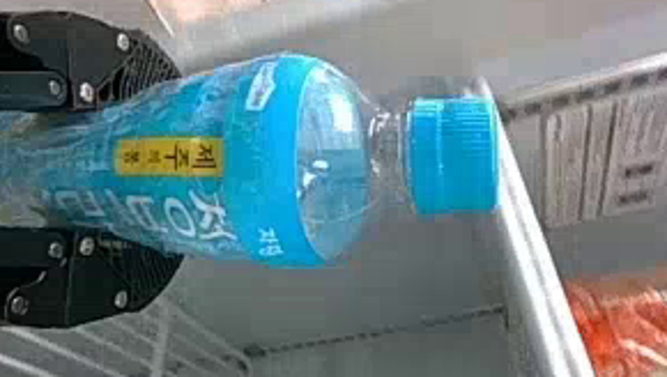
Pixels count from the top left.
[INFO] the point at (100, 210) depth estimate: 13 centimetres
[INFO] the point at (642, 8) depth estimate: 24 centimetres
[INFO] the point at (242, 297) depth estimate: 45 centimetres
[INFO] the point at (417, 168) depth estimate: 12 centimetres
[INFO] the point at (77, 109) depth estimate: 13 centimetres
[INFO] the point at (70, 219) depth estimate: 14 centimetres
